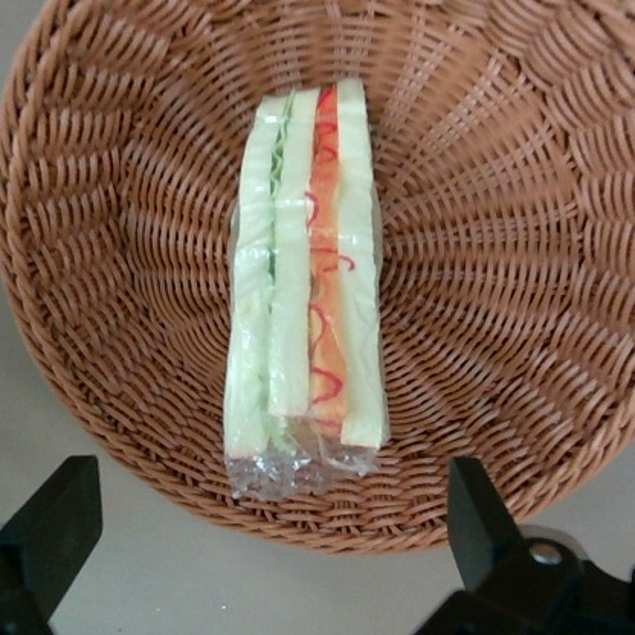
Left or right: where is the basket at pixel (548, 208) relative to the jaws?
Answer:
right
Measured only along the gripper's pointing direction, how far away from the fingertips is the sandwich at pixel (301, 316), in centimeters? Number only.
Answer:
3.4
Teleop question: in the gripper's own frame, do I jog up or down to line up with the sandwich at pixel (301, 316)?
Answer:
up
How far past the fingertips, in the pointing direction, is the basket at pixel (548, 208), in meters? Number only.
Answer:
0.107
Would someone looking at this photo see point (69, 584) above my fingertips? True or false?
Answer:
False
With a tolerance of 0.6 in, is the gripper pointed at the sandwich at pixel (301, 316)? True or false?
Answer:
False
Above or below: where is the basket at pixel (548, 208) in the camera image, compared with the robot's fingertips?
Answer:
Above
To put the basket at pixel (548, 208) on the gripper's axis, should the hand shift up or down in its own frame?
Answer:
up
